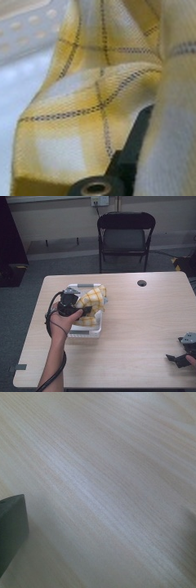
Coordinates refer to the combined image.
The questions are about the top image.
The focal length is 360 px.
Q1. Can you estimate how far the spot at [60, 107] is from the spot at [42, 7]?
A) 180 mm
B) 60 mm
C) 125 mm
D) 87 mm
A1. A) 180 mm

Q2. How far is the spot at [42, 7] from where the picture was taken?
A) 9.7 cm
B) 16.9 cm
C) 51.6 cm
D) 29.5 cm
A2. D) 29.5 cm

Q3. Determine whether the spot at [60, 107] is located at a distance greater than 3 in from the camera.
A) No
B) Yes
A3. B) Yes

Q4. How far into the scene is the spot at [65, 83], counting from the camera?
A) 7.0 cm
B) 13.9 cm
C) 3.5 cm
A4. B) 13.9 cm

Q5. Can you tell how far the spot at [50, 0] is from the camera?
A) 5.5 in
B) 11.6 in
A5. B) 11.6 in

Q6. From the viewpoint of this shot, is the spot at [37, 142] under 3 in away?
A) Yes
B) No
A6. B) No

